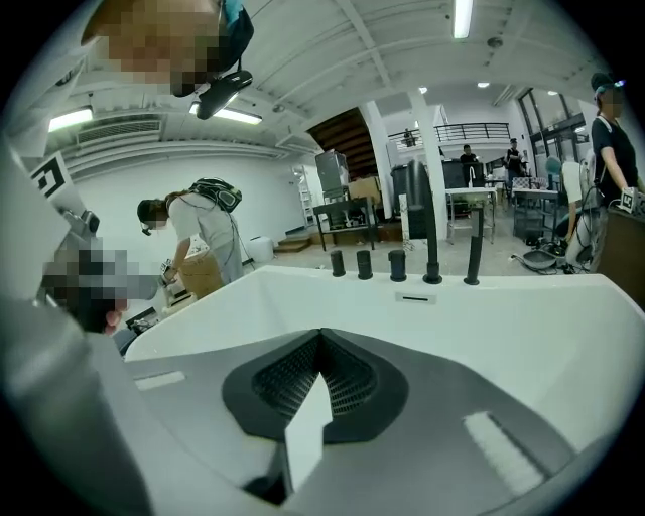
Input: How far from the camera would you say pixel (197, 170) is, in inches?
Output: 87.3 inches
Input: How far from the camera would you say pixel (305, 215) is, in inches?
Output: 191.8 inches
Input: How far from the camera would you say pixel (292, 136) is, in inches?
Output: 121.5 inches
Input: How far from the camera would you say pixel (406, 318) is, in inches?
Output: 15.2 inches
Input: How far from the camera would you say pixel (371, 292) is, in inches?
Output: 17.2 inches
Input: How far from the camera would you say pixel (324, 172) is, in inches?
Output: 119.5 inches
